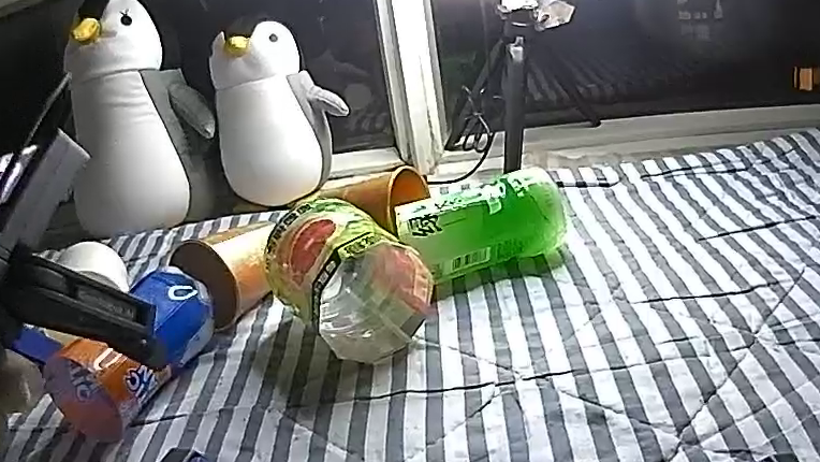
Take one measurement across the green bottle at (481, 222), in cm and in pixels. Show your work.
Physical span ≈ 6.4 cm
Opposite edges: (470, 183), (495, 267)
Span in pixels = √((495 − 470)² + (267 − 183)²) = 88 px
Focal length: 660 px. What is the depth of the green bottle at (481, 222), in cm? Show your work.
Distance from the camera = focal length × physical span ÷ span in pixels = 660 × 6.4 ÷ 88 = 48.0 cm
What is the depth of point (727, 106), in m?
0.805
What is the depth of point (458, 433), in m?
0.342
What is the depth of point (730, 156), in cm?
63.2
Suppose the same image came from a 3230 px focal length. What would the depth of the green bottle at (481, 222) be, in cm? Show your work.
Distance from the camera = focal length × physical span ÷ span in pixels = 3230 × 6.4 ÷ 88 = 234.9 cm
